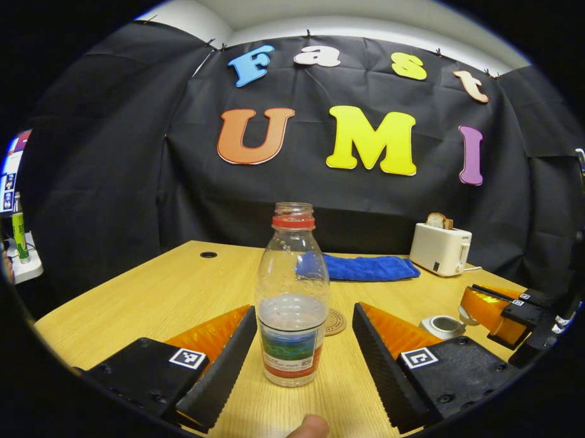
the surface at (295, 132) distance to camera = 67.6 centimeters
camera range to the surface at (226, 168) = 68.9 centimeters
camera distance the surface at (386, 128) minus the surface at (244, 273) = 17.1 centimeters
camera range to the surface at (305, 133) = 67.2 centimeters
true distance the surface at (191, 216) to the surface at (226, 168) = 24.9 centimeters
